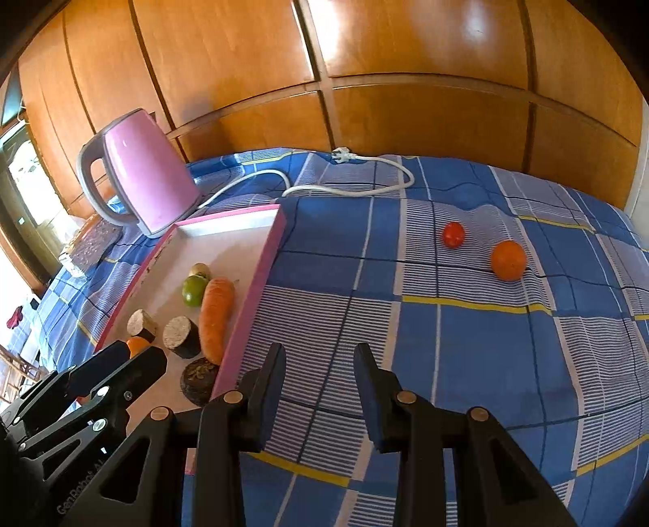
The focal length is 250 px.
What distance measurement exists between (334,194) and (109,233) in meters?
0.571

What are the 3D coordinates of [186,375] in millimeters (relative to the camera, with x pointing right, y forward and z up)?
(-104, 168, -73)

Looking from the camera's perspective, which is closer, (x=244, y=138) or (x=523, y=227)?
(x=523, y=227)

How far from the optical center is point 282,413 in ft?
0.528

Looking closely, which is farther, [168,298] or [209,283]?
[168,298]

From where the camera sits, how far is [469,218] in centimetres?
26.3

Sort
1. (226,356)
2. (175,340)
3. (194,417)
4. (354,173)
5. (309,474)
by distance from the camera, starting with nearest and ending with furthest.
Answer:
1. (194,417)
2. (309,474)
3. (226,356)
4. (175,340)
5. (354,173)

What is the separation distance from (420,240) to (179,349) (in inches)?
10.49

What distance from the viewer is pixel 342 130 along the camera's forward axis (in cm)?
40.3

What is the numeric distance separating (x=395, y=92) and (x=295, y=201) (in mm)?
269

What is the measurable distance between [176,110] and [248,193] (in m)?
0.345

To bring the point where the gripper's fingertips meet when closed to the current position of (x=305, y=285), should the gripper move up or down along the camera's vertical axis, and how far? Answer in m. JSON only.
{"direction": "up", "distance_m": 0.034}

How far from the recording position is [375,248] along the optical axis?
263 mm

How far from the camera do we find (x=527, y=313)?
0.167 metres

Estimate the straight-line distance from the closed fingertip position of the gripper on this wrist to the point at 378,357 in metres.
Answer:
0.071

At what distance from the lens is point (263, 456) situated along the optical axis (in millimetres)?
140

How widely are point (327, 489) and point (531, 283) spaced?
0.811ft

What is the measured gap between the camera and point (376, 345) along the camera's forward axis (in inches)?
7.39

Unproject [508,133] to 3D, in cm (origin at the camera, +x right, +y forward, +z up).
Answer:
(34.2, 29.1, 27.0)

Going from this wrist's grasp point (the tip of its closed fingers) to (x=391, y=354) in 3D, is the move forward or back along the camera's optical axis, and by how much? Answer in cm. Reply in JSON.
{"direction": "forward", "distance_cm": 5.1}

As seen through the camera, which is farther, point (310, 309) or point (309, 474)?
point (310, 309)

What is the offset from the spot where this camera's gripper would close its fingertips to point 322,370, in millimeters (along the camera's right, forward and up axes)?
(2, 53, -30)

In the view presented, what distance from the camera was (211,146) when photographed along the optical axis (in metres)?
0.481

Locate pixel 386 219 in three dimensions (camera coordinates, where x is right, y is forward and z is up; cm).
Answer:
(8.0, 28.1, 7.5)

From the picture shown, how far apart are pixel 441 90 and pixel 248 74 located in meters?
0.352

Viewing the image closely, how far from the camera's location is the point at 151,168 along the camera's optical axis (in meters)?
0.321

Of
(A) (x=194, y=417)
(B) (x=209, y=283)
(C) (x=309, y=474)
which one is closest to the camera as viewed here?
(A) (x=194, y=417)
